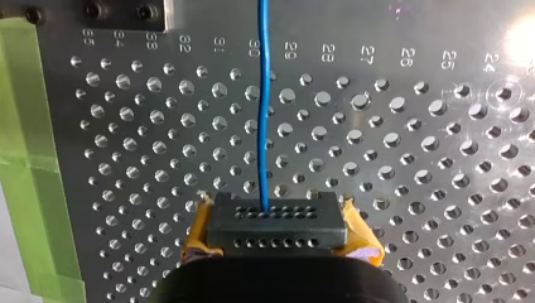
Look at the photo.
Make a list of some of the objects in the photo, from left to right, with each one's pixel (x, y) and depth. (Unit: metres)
green tape: [30, 178]; 0.271 m
black screw: [34, 15]; 0.223 m
perforated metal plate: [422, 114]; 0.203 m

